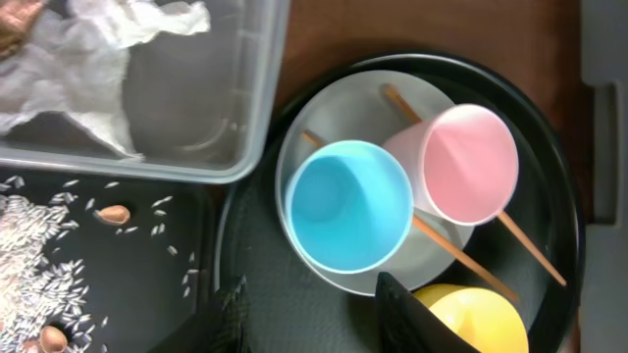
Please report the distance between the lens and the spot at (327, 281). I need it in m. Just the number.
0.275

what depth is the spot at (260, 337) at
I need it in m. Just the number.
0.262

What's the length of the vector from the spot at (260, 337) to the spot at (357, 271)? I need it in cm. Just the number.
13.3

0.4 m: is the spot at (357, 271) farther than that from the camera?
No.

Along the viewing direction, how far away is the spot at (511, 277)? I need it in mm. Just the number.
324

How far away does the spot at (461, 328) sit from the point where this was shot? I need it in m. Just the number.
0.282

